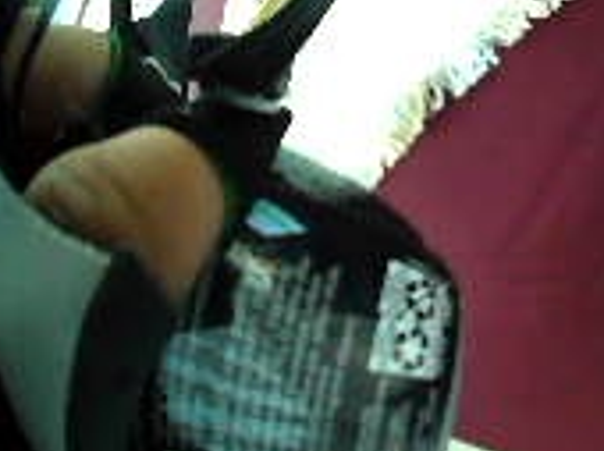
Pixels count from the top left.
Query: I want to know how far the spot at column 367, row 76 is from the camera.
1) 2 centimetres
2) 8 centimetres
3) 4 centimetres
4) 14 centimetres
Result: 4)
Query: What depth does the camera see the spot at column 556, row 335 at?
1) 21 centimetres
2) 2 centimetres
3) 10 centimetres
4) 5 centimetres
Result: 3)
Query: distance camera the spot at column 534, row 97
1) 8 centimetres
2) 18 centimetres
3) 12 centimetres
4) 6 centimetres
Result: 1)
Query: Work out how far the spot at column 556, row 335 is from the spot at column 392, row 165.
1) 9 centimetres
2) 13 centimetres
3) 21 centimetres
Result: 2)
